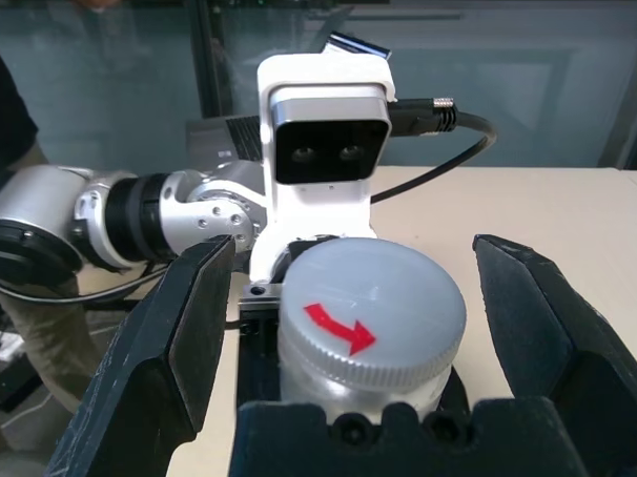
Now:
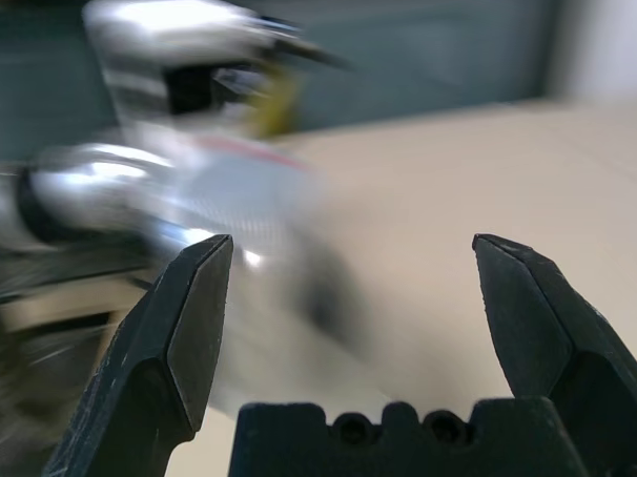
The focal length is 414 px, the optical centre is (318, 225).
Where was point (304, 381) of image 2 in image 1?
hidden
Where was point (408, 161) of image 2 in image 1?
[490, 206]
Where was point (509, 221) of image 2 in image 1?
[601, 294]
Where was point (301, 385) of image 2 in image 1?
hidden
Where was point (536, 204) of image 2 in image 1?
[634, 280]
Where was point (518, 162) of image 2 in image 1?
[614, 227]
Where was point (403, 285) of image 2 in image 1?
[478, 346]
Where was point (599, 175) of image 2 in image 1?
out of view
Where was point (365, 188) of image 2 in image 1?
[442, 229]
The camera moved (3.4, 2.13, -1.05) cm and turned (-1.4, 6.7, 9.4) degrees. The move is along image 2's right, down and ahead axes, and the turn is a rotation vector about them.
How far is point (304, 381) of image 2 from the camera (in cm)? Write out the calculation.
Match in image 1: hidden, so can't triangulate
Depth by eye ≈ 31.8 cm
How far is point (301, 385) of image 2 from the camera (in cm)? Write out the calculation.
Match in image 1: hidden, so can't triangulate
Depth by eye ≈ 31.5 cm
